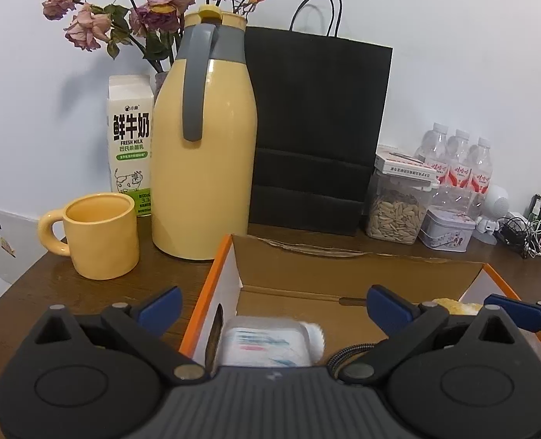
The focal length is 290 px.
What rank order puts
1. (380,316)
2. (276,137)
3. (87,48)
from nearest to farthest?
1. (380,316)
2. (87,48)
3. (276,137)

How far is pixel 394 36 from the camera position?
453mm

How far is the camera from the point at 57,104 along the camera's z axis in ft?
1.75

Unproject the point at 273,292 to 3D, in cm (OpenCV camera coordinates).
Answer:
(0.3, 8.3, 32.5)

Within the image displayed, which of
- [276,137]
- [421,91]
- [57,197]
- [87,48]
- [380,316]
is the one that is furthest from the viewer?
[57,197]

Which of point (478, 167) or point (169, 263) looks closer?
point (169, 263)

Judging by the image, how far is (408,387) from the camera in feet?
0.16

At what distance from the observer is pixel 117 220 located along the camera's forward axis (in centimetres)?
29.1

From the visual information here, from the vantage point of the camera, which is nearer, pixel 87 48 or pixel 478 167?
pixel 87 48

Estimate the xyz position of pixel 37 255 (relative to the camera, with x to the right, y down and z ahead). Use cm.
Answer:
(-76.5, 12.1, 71.5)

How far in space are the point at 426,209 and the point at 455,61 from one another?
1.118 feet

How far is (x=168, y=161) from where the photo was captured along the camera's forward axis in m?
0.32

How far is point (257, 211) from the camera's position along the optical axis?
19.51 inches

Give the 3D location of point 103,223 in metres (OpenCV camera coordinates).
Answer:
(-0.182, 0.004, 0.278)

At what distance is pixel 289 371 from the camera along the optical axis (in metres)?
0.06

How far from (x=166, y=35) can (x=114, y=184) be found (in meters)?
0.25

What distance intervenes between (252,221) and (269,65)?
0.867 feet

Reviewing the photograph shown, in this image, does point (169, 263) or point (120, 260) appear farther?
point (169, 263)

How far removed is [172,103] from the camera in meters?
0.29

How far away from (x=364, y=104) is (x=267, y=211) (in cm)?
23.9

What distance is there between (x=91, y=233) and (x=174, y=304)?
0.696ft

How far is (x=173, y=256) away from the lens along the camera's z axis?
372mm

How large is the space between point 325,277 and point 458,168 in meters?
0.42
